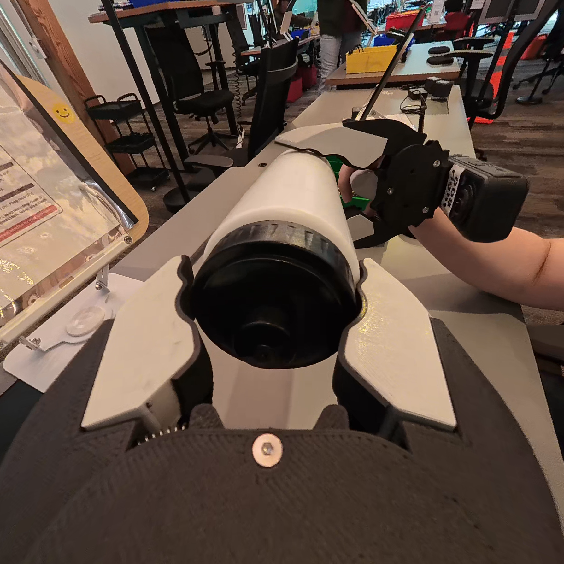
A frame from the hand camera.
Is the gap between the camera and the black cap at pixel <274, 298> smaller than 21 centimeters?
Yes

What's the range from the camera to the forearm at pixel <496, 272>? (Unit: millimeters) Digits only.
355

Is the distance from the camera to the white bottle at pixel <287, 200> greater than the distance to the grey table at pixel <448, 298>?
No

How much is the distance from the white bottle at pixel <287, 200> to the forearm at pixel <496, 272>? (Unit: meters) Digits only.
0.383

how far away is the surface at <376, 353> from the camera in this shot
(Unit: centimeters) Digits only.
7.6

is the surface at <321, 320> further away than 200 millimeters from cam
No

